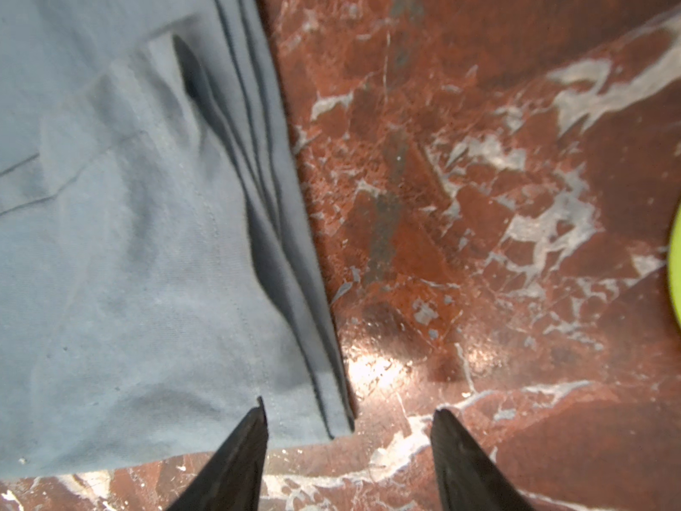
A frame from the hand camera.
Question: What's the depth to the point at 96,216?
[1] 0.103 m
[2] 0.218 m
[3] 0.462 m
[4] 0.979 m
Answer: 1

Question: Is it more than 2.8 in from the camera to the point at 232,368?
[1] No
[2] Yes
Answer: 2

